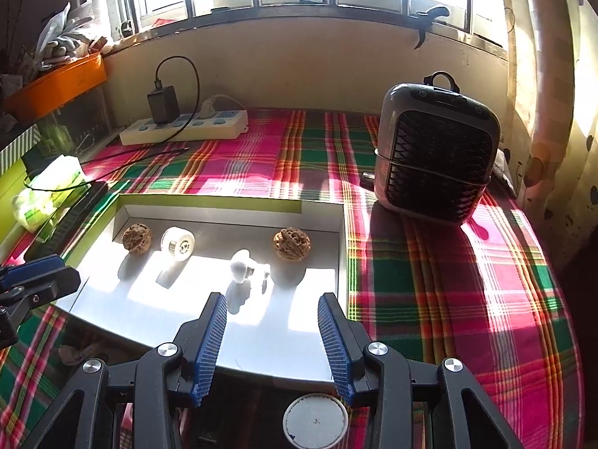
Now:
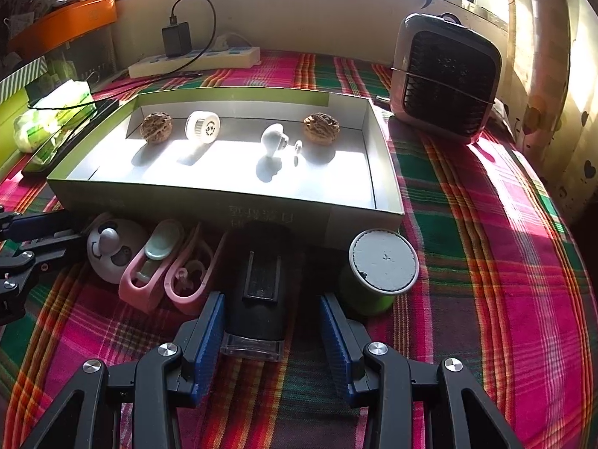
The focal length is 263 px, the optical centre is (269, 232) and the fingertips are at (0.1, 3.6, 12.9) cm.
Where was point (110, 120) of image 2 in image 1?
[97, 224]
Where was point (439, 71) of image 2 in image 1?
[426, 152]
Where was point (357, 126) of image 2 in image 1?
[334, 228]
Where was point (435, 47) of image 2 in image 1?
[422, 127]
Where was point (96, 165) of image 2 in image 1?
[87, 274]
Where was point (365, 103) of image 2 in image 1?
[341, 208]
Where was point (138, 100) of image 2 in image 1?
[120, 200]
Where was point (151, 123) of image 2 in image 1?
[130, 239]
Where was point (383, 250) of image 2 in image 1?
[314, 415]
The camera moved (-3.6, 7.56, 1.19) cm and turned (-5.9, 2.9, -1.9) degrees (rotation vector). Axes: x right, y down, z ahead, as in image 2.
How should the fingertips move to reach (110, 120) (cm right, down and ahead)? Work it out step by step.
Match in image 1: (97, 224)
Lens distortion: too large to triangulate
Depth by eye ~ 20.4 cm
Right of the camera ~ -15.4 cm
Down from the camera ~ -10.8 cm
From the fingertips = (right, down, depth) - fingertips = (-15.4, -10.8, 20.4) - (0.1, 3.6, 12.9) = (-15.5, -14.4, 7.5) cm
Between the fingers? no
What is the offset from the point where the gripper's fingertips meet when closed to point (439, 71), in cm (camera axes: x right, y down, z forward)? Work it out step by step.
Match in image 1: (426, 152)
Lens distortion: too large to triangulate
Depth by eye ~ 18.0 cm
Right of the camera ~ 16.6 cm
Down from the camera ~ -15.7 cm
From the fingertips = (right, down, depth) - fingertips = (16.6, -15.7, 18.0) - (0.1, 3.6, 12.9) = (16.5, -19.3, 5.1) cm
Between the fingers? no
